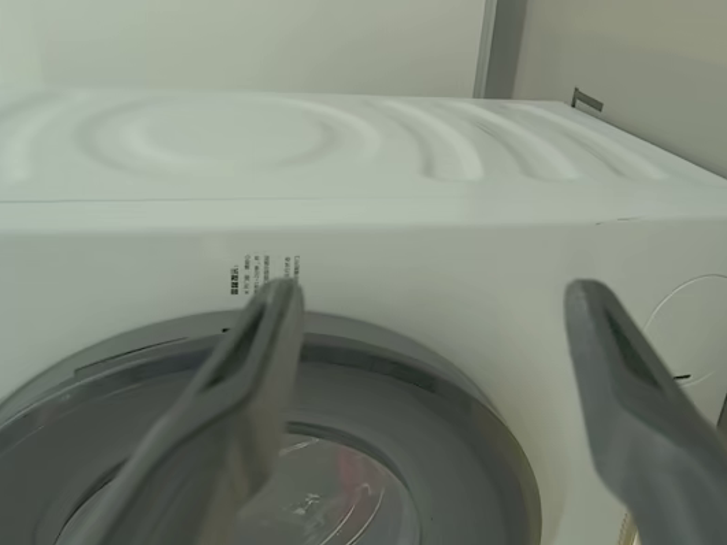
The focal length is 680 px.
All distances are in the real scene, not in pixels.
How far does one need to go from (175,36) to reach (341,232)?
596mm

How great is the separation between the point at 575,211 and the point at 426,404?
165 mm

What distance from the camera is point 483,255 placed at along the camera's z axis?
0.438m

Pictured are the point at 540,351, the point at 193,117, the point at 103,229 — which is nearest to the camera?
the point at 103,229

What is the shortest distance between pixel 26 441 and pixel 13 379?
0.142ft

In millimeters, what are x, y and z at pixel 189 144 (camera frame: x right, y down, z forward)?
(-134, -100, 527)

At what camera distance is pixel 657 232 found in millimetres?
453

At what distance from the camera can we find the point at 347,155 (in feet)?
1.734

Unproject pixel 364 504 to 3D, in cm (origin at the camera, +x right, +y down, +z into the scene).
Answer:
(0.2, 20.9, 62.0)

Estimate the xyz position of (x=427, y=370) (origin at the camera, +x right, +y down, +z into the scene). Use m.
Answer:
(0.042, 0.063, 0.436)

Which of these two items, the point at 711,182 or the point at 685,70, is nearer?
the point at 711,182

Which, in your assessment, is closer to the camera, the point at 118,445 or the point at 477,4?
the point at 118,445

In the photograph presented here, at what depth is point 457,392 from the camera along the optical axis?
1.452ft

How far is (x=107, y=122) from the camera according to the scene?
0.564 metres

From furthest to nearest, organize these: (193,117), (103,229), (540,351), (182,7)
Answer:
(182,7) > (193,117) > (540,351) > (103,229)

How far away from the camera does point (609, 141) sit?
0.613m

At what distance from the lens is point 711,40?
0.610 metres

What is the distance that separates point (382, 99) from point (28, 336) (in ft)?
1.353

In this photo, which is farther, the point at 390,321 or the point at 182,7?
the point at 182,7

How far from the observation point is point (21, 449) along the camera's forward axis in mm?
408

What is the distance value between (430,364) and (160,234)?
18.6cm

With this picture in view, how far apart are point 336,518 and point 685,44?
0.573 metres

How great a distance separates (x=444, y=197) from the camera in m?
0.463
